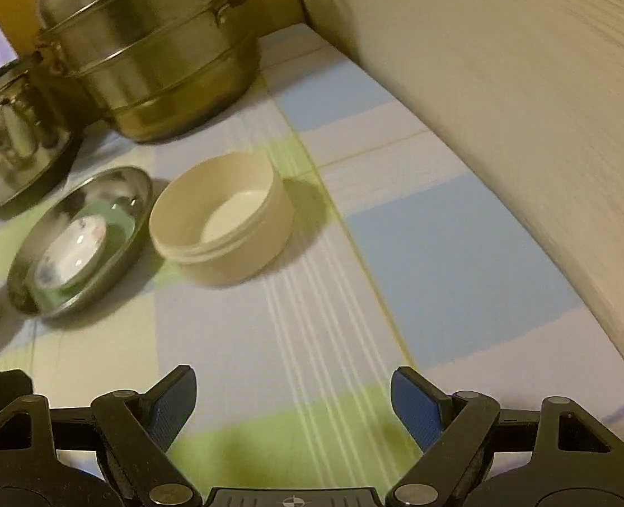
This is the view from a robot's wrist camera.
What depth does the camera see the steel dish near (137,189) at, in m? Looks like 0.423 m.
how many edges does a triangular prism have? Nine edges
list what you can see Metal pots, a metal dish with smaller dishes in it, a cream round container, a checked tablecloth and the gripper.
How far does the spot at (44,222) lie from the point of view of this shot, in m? About 0.457 m from the camera.
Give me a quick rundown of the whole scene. It's a tabletop with a checked cloth in blue, green and pale tones, running alongside a plain light-coloured surface on the right. Shiny metal pots stand at the back left, with a round metal dish and a cream container in front of them. Two dark gripper fingers come in from the bottom edge.
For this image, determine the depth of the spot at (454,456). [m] The spot at (454,456) sits about 0.067 m away.
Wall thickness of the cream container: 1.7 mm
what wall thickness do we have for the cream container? The cream container's wall thickness is 1.7 mm.
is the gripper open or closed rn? It's open, with a clear gap between the fingers.
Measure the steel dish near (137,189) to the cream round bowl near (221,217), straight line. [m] It comes to 0.111 m.
